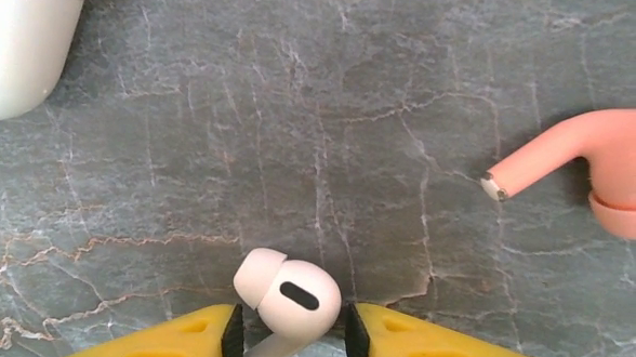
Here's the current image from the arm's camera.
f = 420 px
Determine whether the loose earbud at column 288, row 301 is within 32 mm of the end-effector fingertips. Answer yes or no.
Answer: yes
